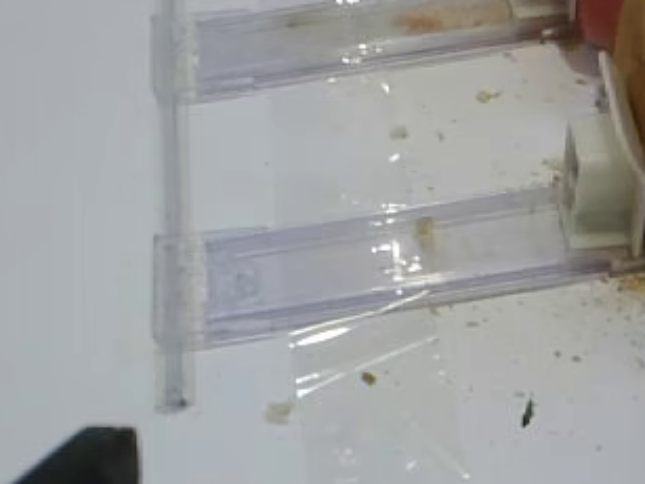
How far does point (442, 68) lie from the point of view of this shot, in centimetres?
37.1
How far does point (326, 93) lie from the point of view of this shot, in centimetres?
37.2
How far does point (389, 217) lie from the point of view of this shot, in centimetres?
33.7
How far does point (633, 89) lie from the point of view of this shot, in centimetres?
28.6
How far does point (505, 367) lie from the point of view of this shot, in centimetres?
30.1
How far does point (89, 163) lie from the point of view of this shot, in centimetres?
36.9
